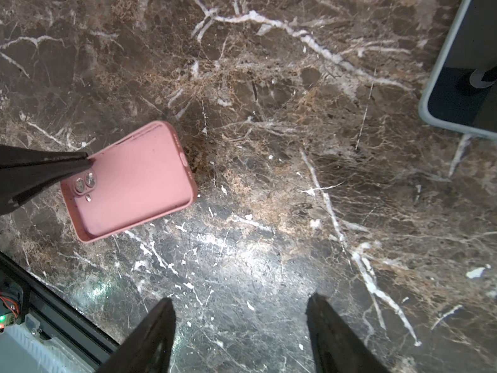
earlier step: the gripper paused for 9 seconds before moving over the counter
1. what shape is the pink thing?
a rounded rectangle
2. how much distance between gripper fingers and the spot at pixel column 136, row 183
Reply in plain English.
The distance separating the spot at pixel column 136, row 183 from the fingertips is 15.7 cm.
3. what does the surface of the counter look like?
it's brown and grey marble-like with white veins running through it.
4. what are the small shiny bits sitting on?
they're on the pink tray, near the dark arm.
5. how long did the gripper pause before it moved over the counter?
it paused for 9 seconds.
